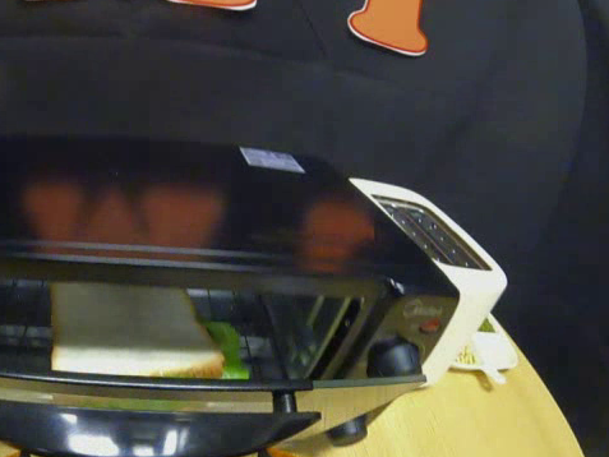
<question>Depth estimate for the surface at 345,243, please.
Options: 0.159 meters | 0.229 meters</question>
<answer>0.229 meters</answer>
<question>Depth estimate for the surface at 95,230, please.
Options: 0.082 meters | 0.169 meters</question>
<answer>0.169 meters</answer>
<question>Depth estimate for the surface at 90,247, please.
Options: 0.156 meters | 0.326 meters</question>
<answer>0.156 meters</answer>
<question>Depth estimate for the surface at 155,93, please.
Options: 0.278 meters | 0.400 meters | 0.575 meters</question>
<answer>0.575 meters</answer>
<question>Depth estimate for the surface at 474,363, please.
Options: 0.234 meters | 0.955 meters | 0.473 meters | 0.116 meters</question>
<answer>0.473 meters</answer>
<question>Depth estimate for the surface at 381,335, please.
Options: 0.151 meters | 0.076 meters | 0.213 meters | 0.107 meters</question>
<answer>0.213 meters</answer>
